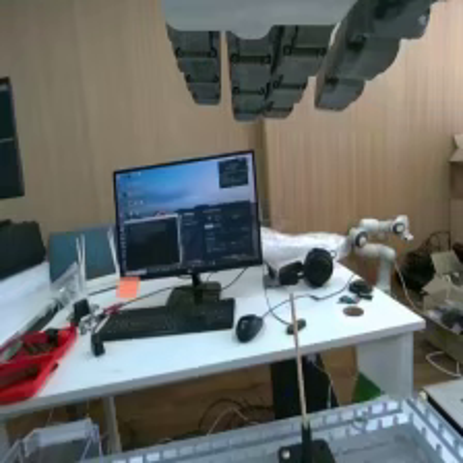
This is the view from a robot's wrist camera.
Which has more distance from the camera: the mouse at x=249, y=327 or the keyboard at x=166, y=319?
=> keyboard
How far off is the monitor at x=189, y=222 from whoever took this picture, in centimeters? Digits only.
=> 103.2
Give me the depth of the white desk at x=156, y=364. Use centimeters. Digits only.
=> 71.7
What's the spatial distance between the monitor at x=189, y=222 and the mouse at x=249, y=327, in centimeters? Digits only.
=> 40.0
